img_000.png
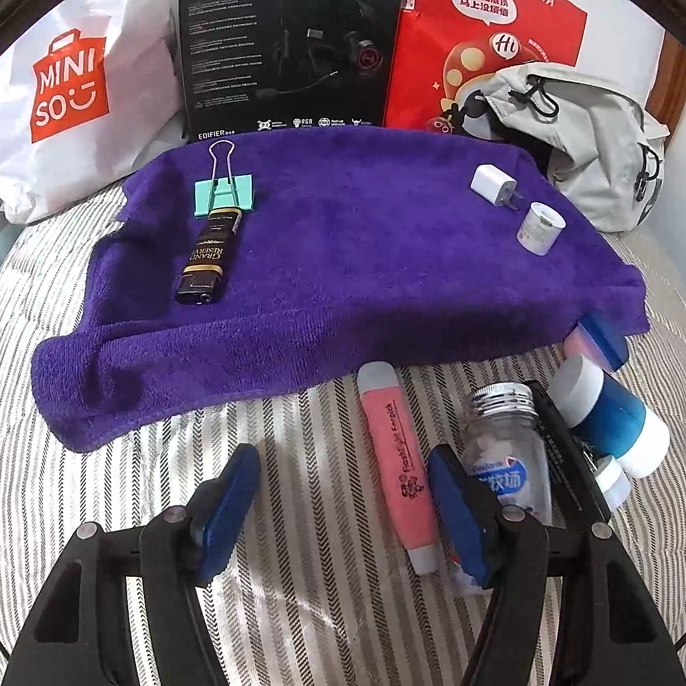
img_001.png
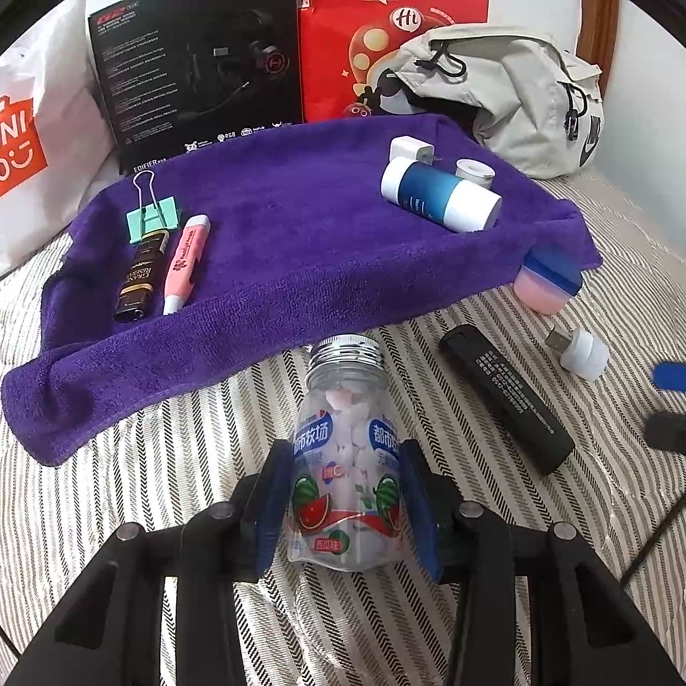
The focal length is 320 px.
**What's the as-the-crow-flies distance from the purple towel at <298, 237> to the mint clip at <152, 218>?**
Approx. 11.7 cm

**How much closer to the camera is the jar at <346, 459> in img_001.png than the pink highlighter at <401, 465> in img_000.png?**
2.2 cm

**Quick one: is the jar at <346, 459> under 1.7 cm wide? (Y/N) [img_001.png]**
N

